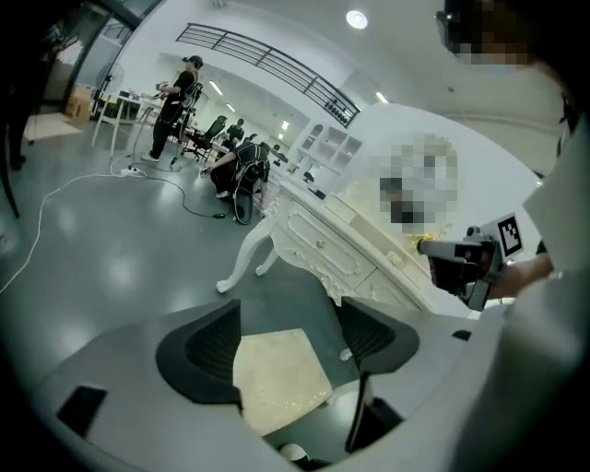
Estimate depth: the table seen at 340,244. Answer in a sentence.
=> It's roughly 0.48m from the lens.
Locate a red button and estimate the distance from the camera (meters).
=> The camera can't see the red button from here.
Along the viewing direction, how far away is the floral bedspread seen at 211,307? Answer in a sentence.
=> The camera can't see the floral bedspread from here.
